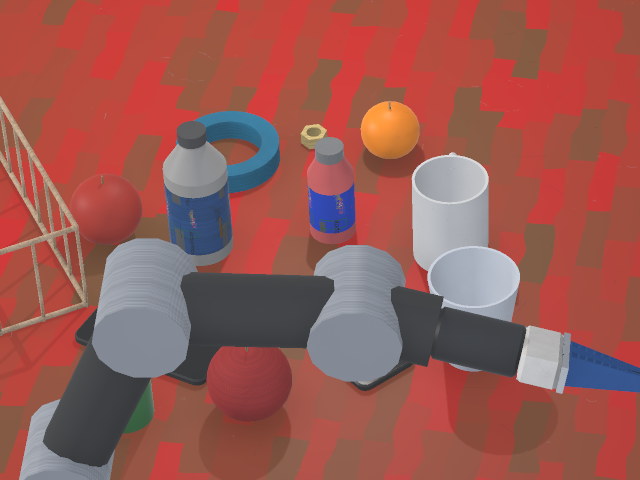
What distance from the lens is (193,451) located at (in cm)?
241.4

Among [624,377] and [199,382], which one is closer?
[624,377]

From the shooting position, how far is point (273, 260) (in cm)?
261.9

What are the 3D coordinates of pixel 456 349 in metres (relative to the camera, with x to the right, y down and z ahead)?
(0.117, 0.094, 2.125)

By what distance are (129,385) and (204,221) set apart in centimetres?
47.2

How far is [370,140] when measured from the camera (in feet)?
8.884

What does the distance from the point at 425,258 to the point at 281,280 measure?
48.9cm

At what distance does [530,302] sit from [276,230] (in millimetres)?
291

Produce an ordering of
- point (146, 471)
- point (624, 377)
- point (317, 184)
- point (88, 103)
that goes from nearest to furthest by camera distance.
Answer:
1. point (624, 377)
2. point (146, 471)
3. point (317, 184)
4. point (88, 103)

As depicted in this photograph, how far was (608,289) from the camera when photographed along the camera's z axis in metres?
2.565

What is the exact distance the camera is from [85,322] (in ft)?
8.355

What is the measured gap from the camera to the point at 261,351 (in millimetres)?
2407

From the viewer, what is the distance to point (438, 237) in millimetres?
2558

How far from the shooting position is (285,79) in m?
2.853

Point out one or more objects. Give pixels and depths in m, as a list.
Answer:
- bottle (331,193): 2.589 m
- mug (448,206): 2.527 m

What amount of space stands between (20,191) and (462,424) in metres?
0.594

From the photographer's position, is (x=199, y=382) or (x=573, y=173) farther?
(x=573, y=173)

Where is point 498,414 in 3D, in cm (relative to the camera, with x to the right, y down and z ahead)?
(17.5, 17.1, 243.5)
